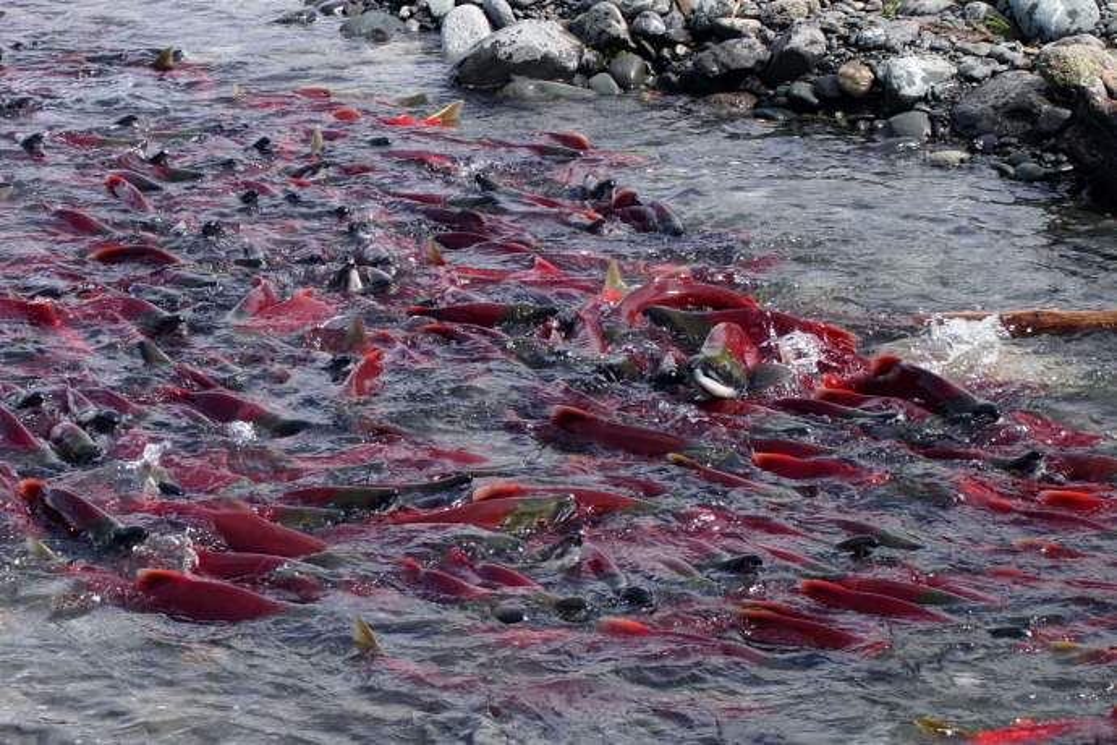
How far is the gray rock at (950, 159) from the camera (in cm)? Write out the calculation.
Edges: (926, 158), (969, 158)
True size ~ 40.0 cm
Apparent size = 969 - 926 = 43 px
Focal length ~ 1460 px
Depth = focal length * true size / apparent size = 1460 * 40.0 / 43 = 1358.1 cm
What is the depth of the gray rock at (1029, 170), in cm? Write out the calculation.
Edges: (1012, 171), (1051, 171)
True size ~ 34.8 cm
Apparent size = 1051 - 1012 = 39 px
Depth = focal length * true size / apparent size = 1460 * 34.8 / 39 = 1302.8 cm
